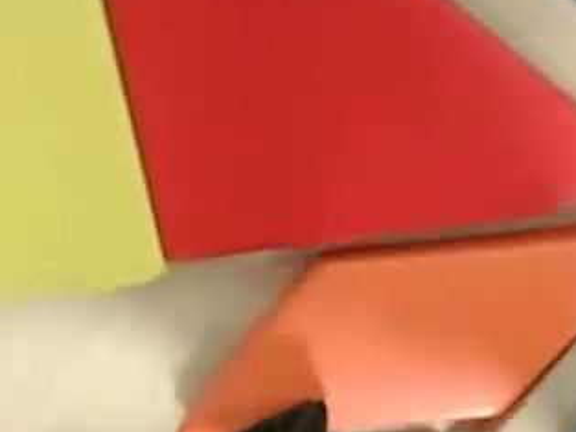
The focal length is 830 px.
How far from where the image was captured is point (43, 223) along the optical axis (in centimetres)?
10.5

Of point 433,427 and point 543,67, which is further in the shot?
point 433,427

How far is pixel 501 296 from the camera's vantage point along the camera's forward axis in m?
0.102

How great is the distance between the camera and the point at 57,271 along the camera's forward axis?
0.349 ft

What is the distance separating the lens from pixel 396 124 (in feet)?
0.316

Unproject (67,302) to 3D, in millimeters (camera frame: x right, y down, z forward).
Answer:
(-29, 11, 112)

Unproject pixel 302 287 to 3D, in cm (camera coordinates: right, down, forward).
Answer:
(0.2, 0.9, 10.5)

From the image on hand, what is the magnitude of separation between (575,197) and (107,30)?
0.057m

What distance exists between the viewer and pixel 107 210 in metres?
0.104

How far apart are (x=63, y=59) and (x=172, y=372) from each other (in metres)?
0.043

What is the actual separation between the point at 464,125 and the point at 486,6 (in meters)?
0.013

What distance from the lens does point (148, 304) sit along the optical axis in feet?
0.365

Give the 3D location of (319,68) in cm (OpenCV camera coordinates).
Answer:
(0.4, -1.7, 9.6)

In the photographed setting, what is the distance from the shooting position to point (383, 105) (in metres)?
0.096

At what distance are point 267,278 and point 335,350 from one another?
0.51 inches

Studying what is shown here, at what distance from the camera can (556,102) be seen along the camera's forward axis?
0.305 feet

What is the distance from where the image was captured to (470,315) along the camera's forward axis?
10.4cm

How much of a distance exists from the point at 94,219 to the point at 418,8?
4.6 centimetres
